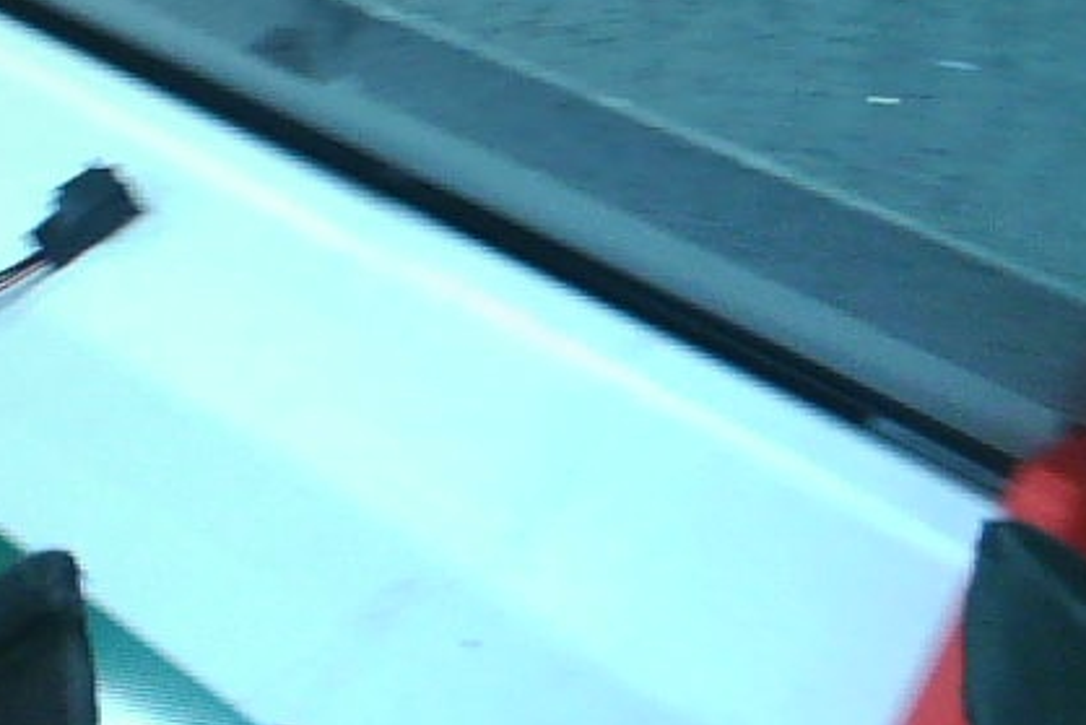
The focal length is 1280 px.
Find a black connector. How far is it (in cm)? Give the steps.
Position in the image: (94, 203)
Edges: (35, 243), (124, 184)
Size in pixels = √((124 - 35)² + (243 - 184)²) = 107 px
True size ≈ 3.5 cm
Depth = focal length × true size / size in pixels = 1280 × 3.5 / 107 = 41.9 cm
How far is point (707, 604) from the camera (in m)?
0.341
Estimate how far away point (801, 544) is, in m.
0.352
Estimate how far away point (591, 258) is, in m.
0.414
